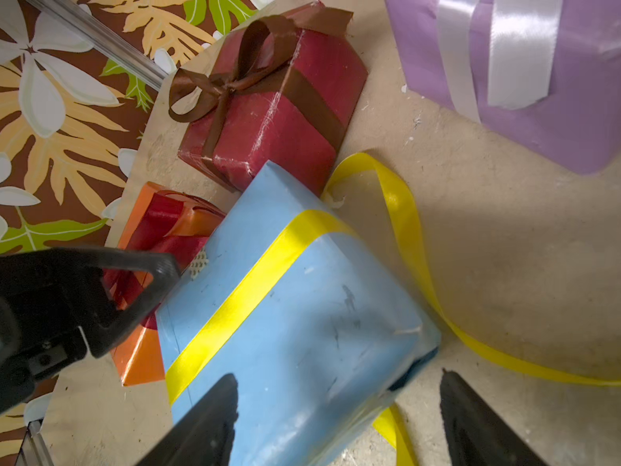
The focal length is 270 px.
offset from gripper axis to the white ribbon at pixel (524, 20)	7 cm right / 11 cm up
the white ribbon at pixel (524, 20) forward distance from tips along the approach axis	6 cm
